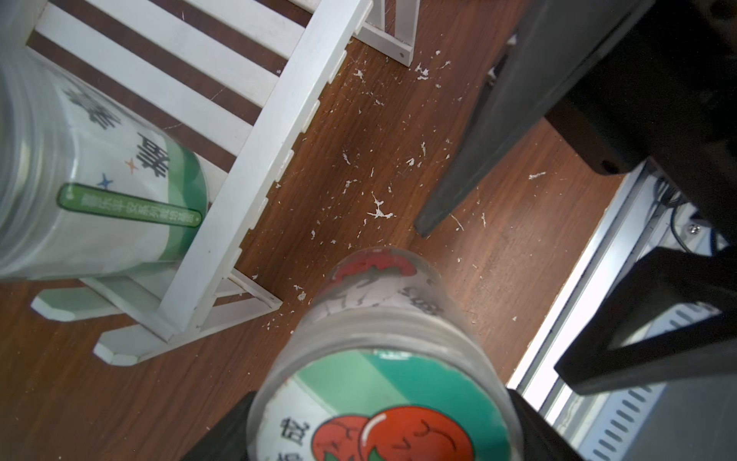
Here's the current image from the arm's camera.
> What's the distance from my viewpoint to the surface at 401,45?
About 0.260 metres.
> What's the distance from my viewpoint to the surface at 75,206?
About 0.090 metres.
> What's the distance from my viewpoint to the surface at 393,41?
About 0.261 metres.
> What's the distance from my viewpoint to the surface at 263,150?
About 0.143 metres.
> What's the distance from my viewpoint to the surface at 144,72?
About 0.160 metres.
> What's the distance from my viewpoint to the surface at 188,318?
About 0.142 metres.
